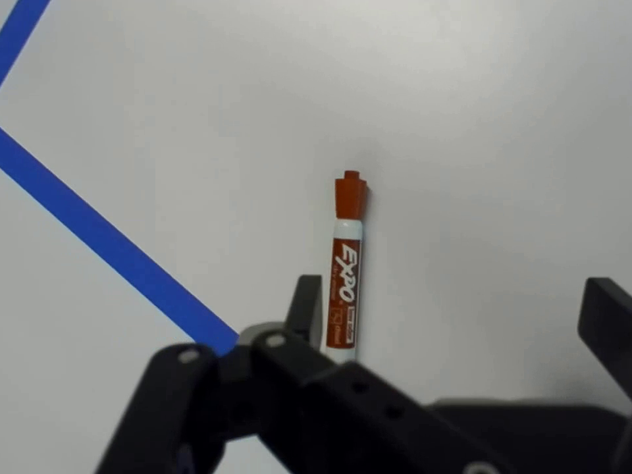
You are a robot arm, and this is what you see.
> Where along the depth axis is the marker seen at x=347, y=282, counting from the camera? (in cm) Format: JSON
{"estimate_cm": 28.1}
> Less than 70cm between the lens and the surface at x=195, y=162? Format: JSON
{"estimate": true}
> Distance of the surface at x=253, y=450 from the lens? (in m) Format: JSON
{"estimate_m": 0.319}
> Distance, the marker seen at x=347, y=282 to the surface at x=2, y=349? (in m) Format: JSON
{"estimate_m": 0.274}
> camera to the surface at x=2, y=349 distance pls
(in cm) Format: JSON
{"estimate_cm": 38.1}
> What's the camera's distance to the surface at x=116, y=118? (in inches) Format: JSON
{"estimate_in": 13.5}
